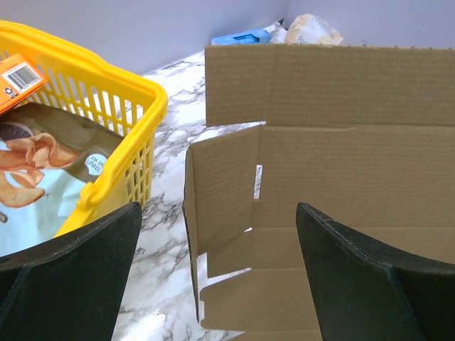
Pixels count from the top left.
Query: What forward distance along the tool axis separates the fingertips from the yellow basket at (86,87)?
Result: That'd be 22.2 centimetres.
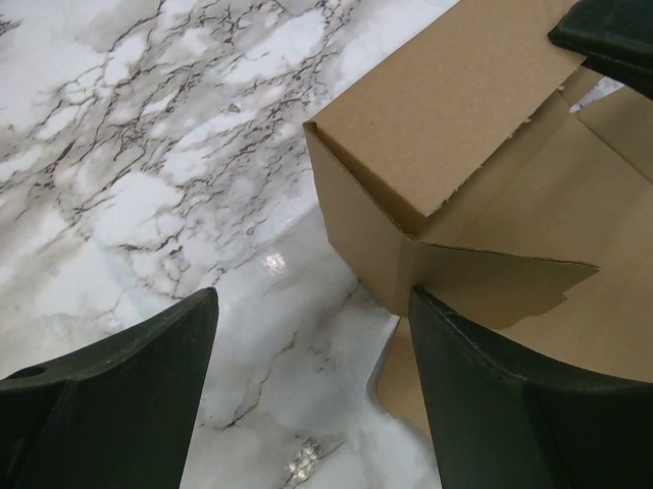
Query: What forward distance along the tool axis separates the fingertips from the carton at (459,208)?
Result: That'd be 8.2 centimetres.
